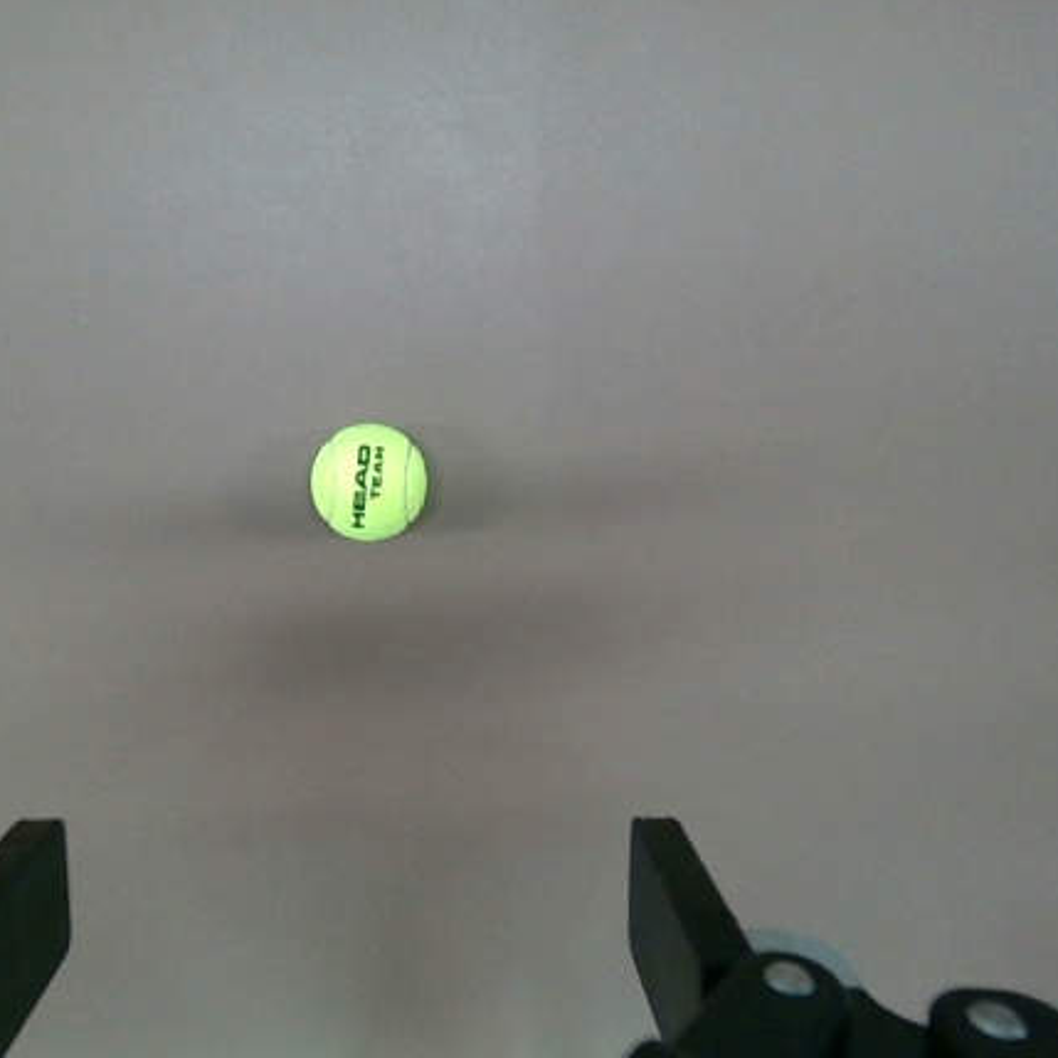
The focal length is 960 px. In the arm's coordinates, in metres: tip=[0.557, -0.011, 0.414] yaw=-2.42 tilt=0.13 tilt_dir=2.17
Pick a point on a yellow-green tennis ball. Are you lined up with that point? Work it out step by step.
Yellow-green tennis ball: at (368, 472)
Spot straight below the gripper: (404, 443)
Offset right in the image ~ -0.018 m
Offset up in the image ~ -0.013 m
Image right, in the arm's axes = (cos(yaw), sin(yaw)) = (cos(-2.42), sin(-2.42)) = (-0.751, -0.661)
Image up, in the arm's axes = (-sin(yaw), cos(yaw)) = (0.661, -0.751)
Move = offset right * image right + offset up * image up = -0.018 * (-0.751, -0.661) + (-0.013) * (0.661, -0.751) = (0.005, 0.022) m
Goal = tip + move = (0.557, -0.011) + (0.005, 0.022) = (0.562, 0.011) m
Length of the move = sqrt(0.005**2 + 0.022**2) = 0.023 m
Lined up (within 0.02 m)? 0.023 >= 0.02, so no
